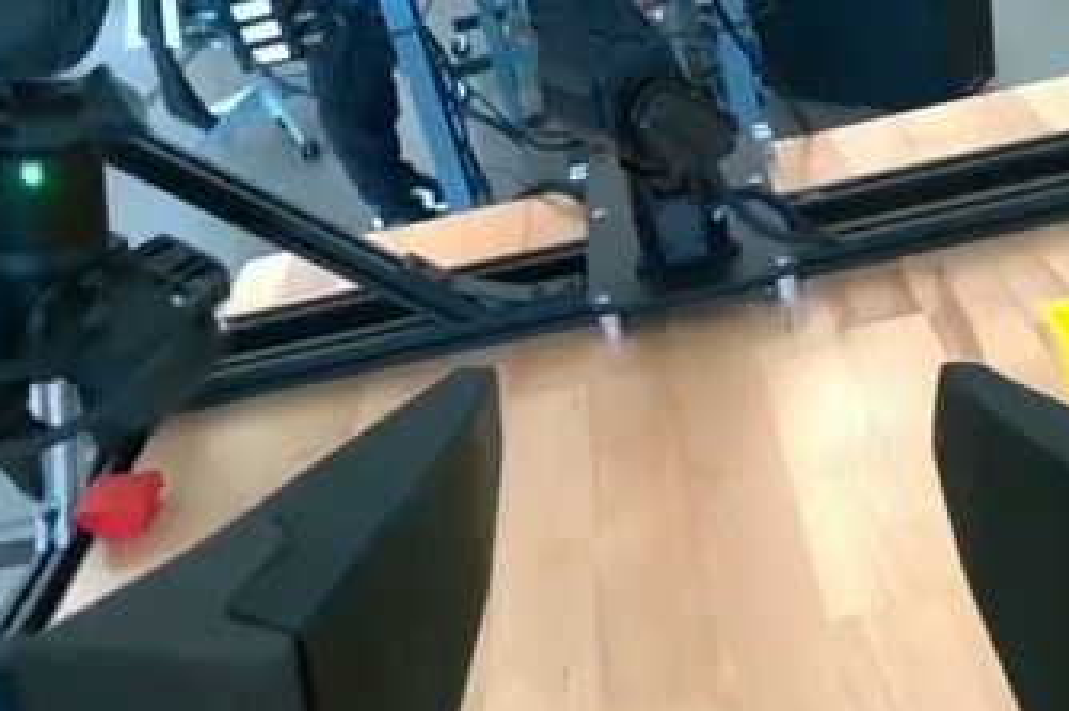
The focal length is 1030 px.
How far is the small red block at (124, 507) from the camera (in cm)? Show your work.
Actual size ~ 4.3 cm
Edge pixels: (75, 507), (161, 507)
Apparent size = 161 - 75 = 86 px
Distance from the camera = focal length * actual size / apparent size = 1030 * 4.3 / 86 = 51.5 cm
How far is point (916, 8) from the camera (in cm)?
240.0
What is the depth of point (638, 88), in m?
0.56
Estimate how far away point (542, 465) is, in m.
0.53
